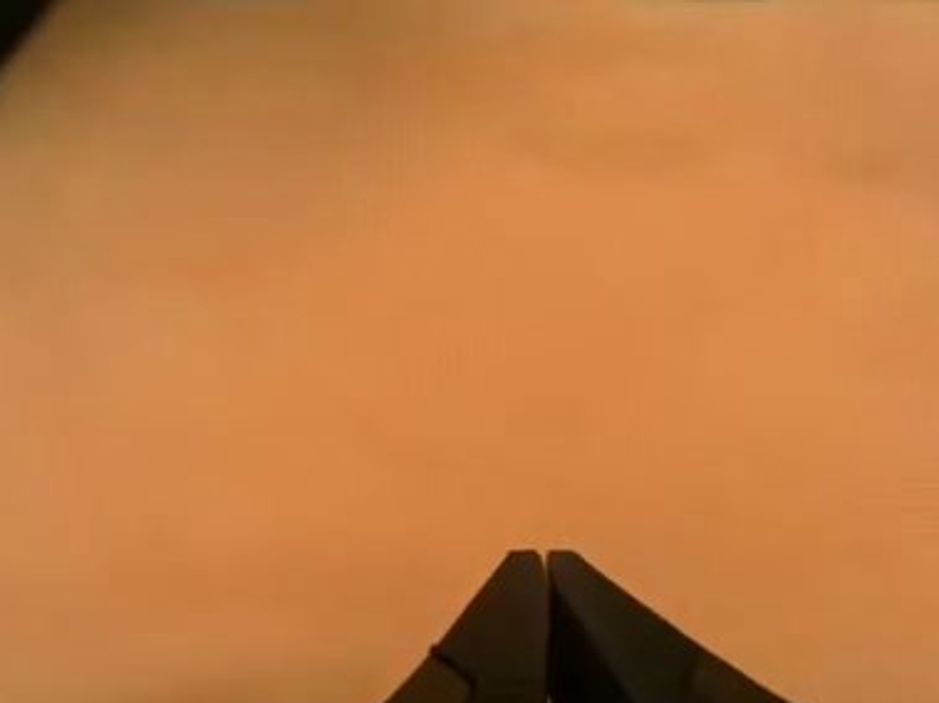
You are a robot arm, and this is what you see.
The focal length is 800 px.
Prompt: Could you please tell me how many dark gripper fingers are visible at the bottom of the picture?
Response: There are two.

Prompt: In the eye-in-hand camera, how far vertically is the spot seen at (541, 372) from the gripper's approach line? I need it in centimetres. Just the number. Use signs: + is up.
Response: +1.6

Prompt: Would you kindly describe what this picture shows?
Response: It shows a blurry, plain orange-tan surface filling most of the view, with the dark tips of a gripper at the bottom and a small dark patch in the top left corner.

